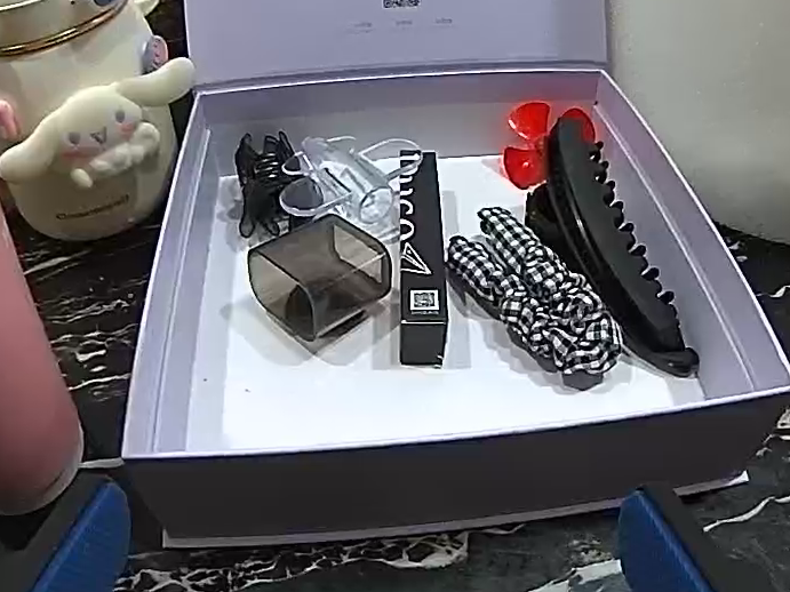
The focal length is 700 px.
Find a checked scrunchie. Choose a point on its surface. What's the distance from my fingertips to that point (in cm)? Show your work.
Where the fingertips would meet: at (365, 475), depth ~ 13.1 cm
Checked scrunchie: at (532, 297), depth ~ 28.3 cm
Forward = object depth - fingertip depth = 28.3 - 13.1 = 15.2 cm
Right of the fingertips ~ 6.8 cm
Down from the fingertips ~ -3.3 cm
Total distance = sqrt(forward**2 + right**2 + down**2) = sqrt(15.2**2 + 6.8**2 + (-3.3)**2) = 17.0 cm
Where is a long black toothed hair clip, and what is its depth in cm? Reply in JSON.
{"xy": [611, 250], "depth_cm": 28.1}
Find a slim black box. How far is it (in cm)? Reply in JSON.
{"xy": [423, 261], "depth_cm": 29.5}
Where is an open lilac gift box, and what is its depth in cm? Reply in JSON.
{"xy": [439, 469], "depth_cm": 21.1}
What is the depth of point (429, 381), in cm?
28.4
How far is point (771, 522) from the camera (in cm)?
22.7
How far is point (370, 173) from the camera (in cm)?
34.1
